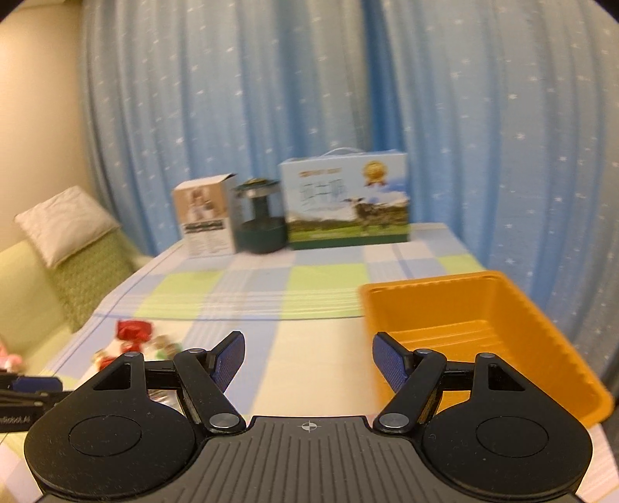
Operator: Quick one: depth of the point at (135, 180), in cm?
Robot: 125.1 centimetres
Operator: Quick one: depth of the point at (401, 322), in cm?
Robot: 37.0 centimetres
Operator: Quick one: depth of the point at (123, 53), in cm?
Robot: 88.8 centimetres
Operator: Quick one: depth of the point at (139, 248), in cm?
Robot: 142.3 centimetres
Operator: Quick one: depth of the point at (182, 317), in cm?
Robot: 46.7 centimetres
